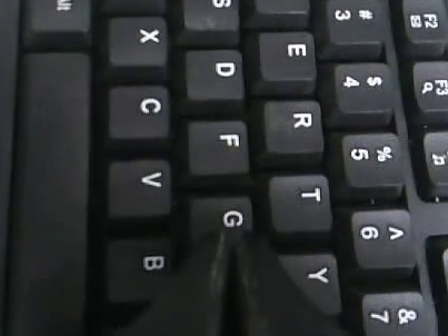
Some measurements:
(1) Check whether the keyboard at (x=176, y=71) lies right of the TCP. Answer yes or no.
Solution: No.
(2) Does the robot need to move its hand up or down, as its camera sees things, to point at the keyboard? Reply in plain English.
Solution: Go up to aim at the keyboard.
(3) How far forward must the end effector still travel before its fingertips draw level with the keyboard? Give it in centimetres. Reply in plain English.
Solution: About 3.6 cm, forward only.
